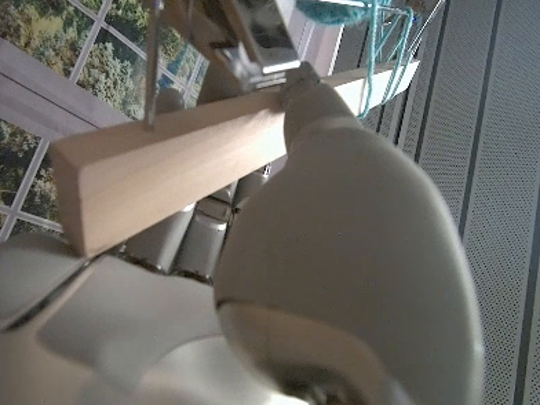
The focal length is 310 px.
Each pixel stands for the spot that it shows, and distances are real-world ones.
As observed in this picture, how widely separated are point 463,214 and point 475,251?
0.13 meters

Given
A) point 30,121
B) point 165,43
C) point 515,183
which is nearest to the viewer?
point 30,121

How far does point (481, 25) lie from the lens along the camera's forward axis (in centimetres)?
144.1

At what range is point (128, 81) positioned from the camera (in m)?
0.54

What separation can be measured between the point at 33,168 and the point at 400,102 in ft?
4.98

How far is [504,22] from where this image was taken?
4.552ft

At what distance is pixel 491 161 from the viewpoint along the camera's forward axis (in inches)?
49.39

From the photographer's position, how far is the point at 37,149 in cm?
44.0

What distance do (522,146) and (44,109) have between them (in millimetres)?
1458

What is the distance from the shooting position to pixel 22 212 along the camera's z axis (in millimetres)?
430

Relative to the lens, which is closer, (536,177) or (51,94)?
(51,94)

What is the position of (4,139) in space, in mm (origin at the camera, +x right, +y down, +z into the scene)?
(-398, -87, 409)

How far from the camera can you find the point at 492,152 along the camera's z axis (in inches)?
49.72

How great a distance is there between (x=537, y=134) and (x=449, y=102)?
1.050 ft

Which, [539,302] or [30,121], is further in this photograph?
[539,302]

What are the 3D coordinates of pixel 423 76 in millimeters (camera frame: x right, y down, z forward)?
(688, -534, 1520)

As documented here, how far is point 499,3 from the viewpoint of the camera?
142.4 cm

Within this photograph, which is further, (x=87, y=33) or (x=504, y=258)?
(x=504, y=258)

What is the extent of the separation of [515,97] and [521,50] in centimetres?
18.6

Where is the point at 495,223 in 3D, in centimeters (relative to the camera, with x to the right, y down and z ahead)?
(76.6, 6.9, 118.2)

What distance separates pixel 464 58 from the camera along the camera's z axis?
1.43 meters

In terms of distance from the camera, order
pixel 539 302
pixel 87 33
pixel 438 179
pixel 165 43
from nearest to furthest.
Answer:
1. pixel 87 33
2. pixel 165 43
3. pixel 539 302
4. pixel 438 179

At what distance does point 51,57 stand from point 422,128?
1.41 m
